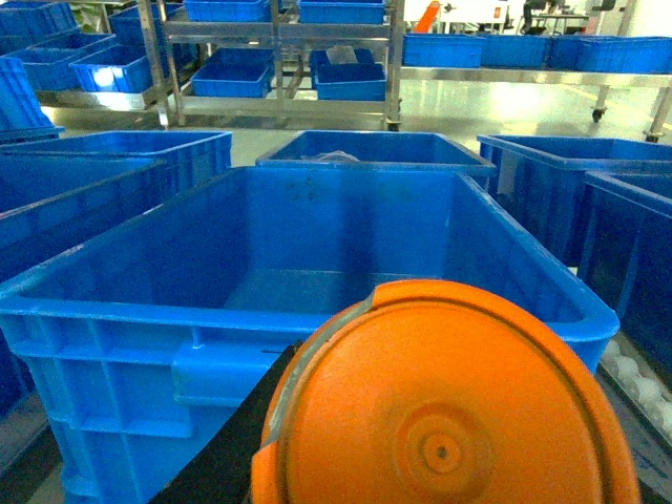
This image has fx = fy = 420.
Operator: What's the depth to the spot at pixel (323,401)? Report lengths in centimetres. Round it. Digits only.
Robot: 7
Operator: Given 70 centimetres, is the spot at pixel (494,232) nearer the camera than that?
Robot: Yes
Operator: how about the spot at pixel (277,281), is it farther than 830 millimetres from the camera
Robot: No
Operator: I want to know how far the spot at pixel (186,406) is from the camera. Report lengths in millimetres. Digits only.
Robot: 219
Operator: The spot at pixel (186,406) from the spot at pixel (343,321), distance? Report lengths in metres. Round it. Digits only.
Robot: 0.18
